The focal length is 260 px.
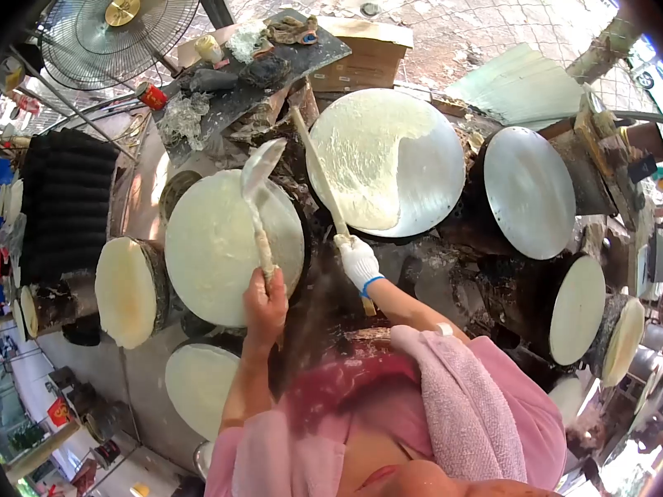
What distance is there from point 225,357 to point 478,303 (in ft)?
4.645

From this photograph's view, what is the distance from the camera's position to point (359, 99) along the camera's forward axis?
572 mm

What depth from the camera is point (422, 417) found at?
20.0 centimetres

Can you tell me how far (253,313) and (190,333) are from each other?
610 mm

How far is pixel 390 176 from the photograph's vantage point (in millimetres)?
552

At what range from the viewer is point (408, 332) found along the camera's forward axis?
1.069 ft

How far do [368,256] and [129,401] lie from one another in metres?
2.661

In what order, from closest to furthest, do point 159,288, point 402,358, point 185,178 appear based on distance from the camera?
point 402,358, point 159,288, point 185,178

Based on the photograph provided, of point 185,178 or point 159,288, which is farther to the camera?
point 185,178

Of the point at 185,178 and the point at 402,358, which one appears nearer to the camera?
the point at 402,358

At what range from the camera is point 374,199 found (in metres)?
0.553

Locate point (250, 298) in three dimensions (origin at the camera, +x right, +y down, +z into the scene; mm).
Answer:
(-116, 70, 346)

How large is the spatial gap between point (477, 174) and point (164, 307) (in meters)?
1.018

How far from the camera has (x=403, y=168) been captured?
0.557 meters

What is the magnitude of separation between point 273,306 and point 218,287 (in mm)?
292

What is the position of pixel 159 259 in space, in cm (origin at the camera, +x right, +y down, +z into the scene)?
(-56.7, 2.7, 70.5)

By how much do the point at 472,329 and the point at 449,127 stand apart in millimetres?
1189

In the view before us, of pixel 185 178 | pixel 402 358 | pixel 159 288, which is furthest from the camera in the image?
pixel 185 178

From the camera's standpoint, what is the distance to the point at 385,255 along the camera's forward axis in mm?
1347

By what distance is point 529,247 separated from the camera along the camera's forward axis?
536 mm

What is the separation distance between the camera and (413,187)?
0.562 metres

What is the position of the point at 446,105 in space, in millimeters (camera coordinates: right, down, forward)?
(713, -902, 1295)
